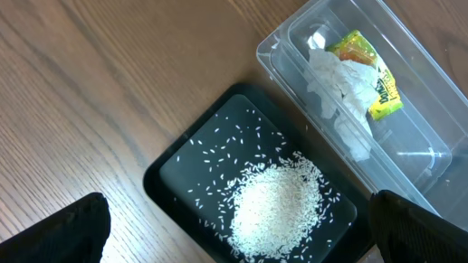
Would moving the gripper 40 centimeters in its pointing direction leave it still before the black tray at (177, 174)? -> No.
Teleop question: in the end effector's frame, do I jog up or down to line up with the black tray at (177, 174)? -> Down.
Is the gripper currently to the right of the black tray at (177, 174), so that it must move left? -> Yes.
